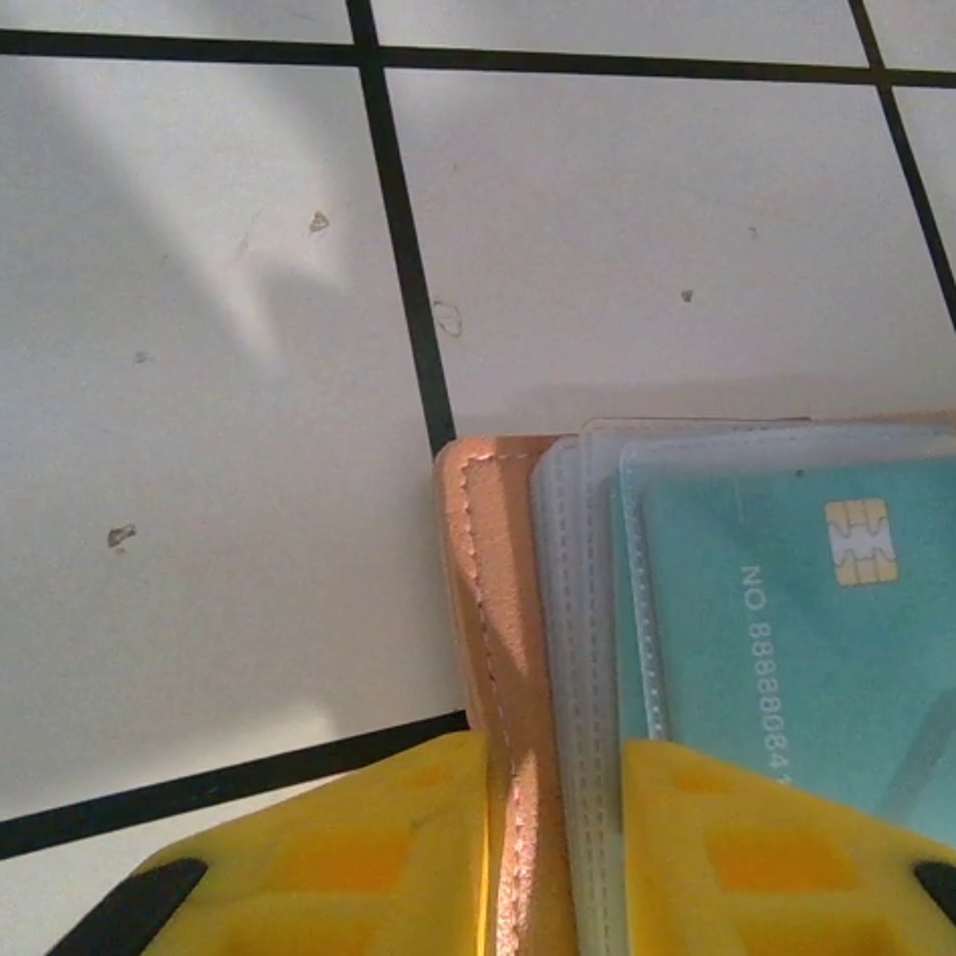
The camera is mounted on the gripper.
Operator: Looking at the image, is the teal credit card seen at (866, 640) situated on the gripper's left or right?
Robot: Right
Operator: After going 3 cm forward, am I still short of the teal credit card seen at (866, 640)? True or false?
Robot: False
